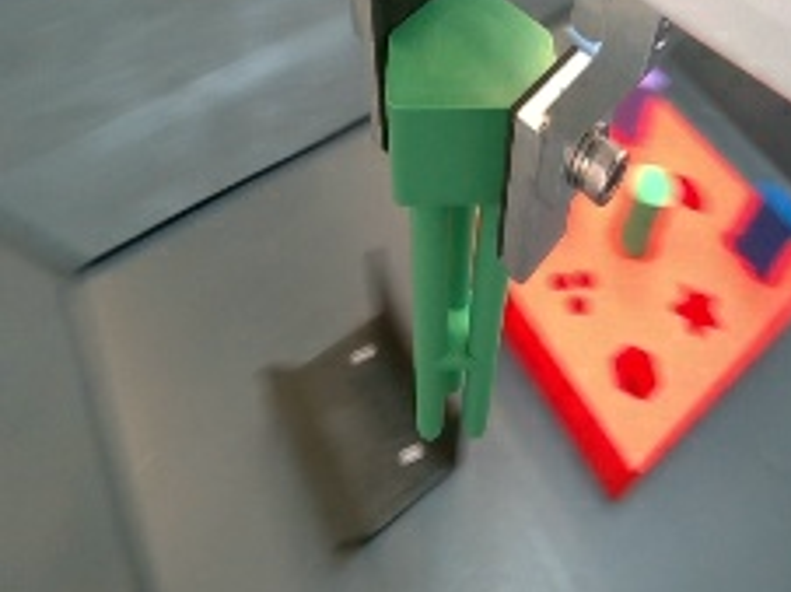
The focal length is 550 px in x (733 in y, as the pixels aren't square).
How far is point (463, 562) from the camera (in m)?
0.390
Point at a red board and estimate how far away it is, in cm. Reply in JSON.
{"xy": [631, 355], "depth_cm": 40.9}
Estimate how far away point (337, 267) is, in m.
0.496
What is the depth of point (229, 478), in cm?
41.1
